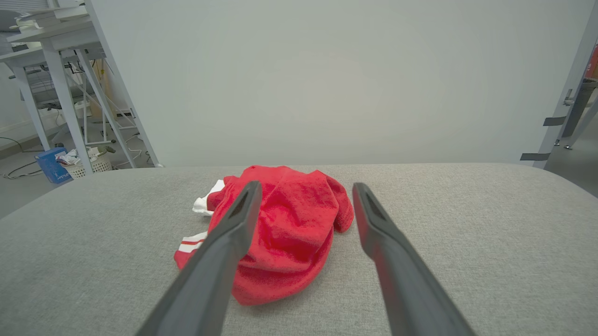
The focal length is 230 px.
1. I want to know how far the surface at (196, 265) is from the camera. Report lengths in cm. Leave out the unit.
6.4
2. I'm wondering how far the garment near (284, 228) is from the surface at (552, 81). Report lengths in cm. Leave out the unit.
68.5
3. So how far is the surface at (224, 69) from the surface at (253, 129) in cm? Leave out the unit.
18.0
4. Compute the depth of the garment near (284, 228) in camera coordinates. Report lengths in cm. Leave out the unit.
19.9
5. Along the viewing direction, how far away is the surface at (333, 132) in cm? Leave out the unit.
64.2
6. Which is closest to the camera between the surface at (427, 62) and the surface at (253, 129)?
surface at (427, 62)
